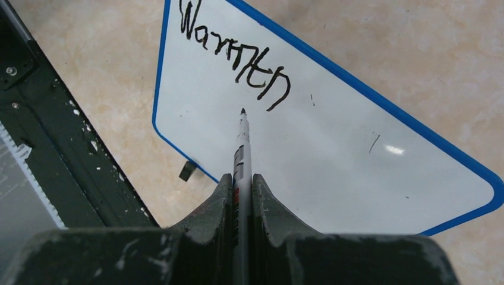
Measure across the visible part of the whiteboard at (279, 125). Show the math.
True size ~ 29.8 cm
Edge pixels: (160, 44), (436, 232)
Size in the image = sqrt((436 - 160)**2 + (232 - 44)**2) = 334 px
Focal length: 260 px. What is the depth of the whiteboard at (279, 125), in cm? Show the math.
Distance from the camera = focal length * true size / size in the image = 260 * 29.8 / 334 = 23.2 cm
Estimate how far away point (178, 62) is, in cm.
25.2
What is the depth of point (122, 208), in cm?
37.6
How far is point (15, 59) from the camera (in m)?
0.398
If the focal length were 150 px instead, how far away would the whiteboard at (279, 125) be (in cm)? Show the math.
Distance from the camera = focal length * true size / size in the image = 150 * 29.8 / 334 = 13.4 cm
